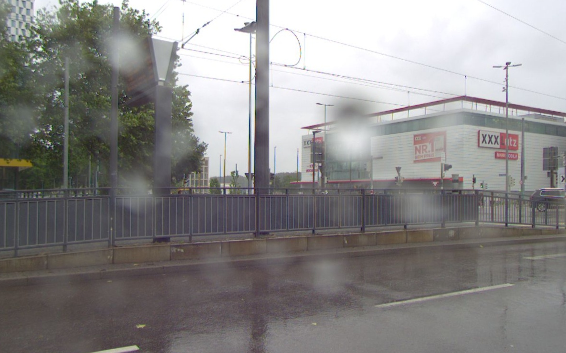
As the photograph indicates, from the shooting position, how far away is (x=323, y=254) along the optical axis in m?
9.45

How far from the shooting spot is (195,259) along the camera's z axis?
26.4 feet

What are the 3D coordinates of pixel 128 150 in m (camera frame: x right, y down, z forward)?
(-12.01, -1.95, 35.69)

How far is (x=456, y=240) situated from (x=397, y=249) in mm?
2300

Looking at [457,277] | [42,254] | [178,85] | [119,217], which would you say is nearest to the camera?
[42,254]

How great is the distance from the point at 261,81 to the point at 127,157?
93.4 ft

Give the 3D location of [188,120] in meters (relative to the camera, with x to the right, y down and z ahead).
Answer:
(-8.08, -4.61, 39.63)

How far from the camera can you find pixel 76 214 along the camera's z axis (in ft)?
24.1

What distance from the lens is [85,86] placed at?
1446 inches

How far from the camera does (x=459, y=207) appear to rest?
12978mm

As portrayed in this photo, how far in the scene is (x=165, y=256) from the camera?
8.02 metres

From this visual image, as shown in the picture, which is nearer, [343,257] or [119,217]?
[119,217]

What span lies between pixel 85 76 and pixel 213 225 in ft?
103

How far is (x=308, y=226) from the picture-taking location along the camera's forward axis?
10278mm

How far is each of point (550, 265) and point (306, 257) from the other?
10.7 metres

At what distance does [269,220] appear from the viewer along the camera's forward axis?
9.47 metres

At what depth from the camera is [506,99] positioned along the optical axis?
5082 cm

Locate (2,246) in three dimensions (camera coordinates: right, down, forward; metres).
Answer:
(-4.22, 1.01, 6.76)

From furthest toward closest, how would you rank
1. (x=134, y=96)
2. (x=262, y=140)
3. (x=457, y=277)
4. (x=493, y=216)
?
(x=493, y=216), (x=457, y=277), (x=262, y=140), (x=134, y=96)

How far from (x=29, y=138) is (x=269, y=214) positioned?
33163mm

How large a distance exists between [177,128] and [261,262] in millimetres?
33428

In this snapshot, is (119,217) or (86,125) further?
(86,125)

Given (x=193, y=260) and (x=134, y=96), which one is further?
(x=134, y=96)
